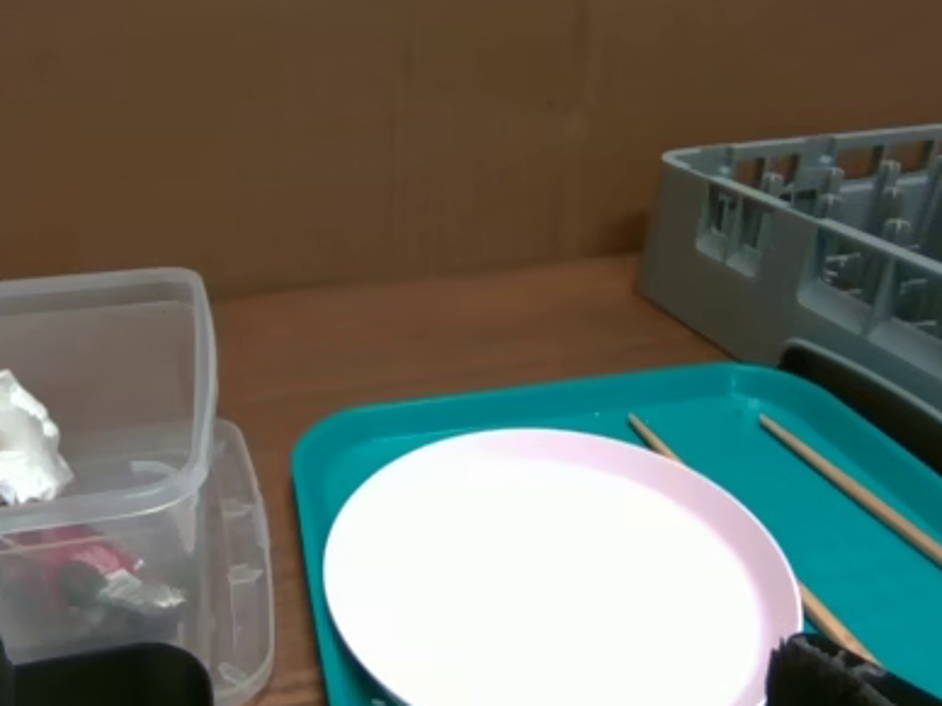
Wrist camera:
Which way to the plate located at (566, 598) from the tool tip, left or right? For the plate located at (566, 598), it's right.
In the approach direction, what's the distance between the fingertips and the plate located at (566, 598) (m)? 0.183 meters forward.
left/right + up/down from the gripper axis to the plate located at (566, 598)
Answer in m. Shift 0.071 meters right and 0.150 meters down.
